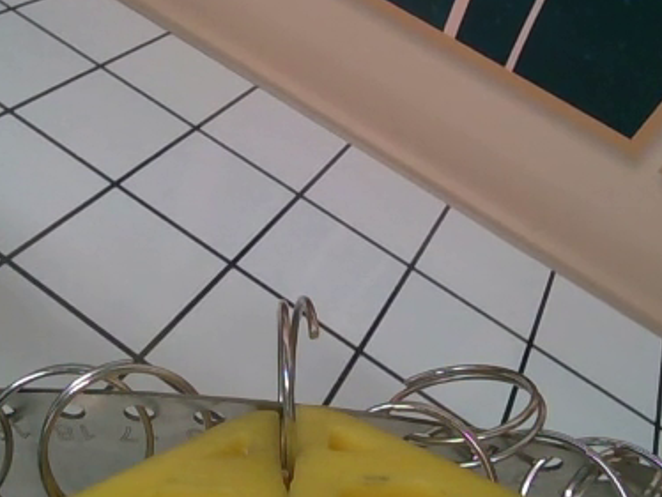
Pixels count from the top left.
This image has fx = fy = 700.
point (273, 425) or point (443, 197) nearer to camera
Looks like point (273, 425).
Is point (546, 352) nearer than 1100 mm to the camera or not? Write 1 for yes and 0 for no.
1
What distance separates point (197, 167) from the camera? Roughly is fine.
That's 515 mm.
